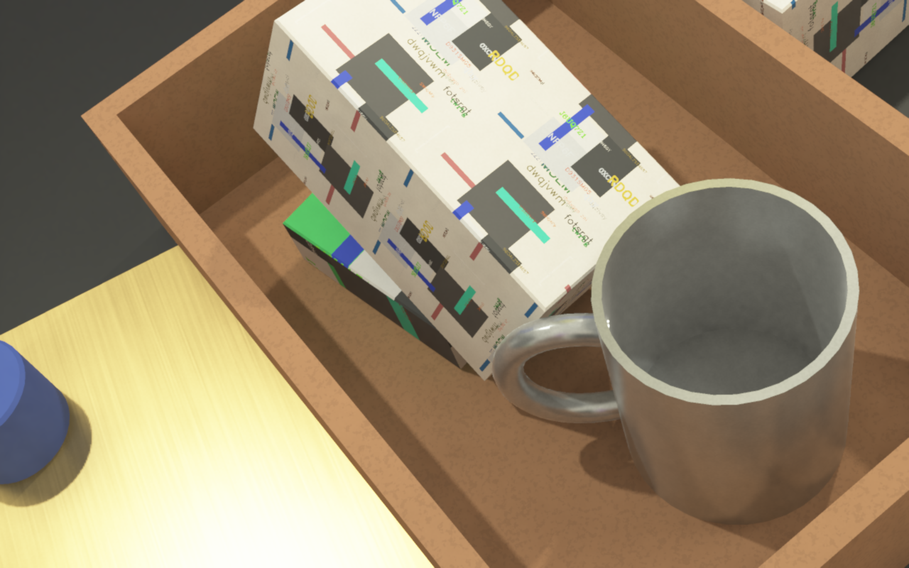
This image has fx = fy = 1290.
The direct distance between the mug at (714, 329) and the surface at (557, 552) works out to 0.096 m.
The camera sees the mug at (714, 329) at a depth of 0.457 m.
Along the camera's viewing axis, the box at (453, 156) is 0.397 m out.
The distance from the camera to the surface at (672, 182) is 0.412 m.
The real-world distance between the surface at (509, 334) and the box at (453, 156) is approximately 0.057 m.
Going straight from the surface at (429, 533) to the surface at (501, 41) covers 0.158 m.
The direct distance between the surface at (657, 439) and the surface at (638, 310) works out to 0.051 m.
The surface at (638, 310) sits 0.422 m from the camera.
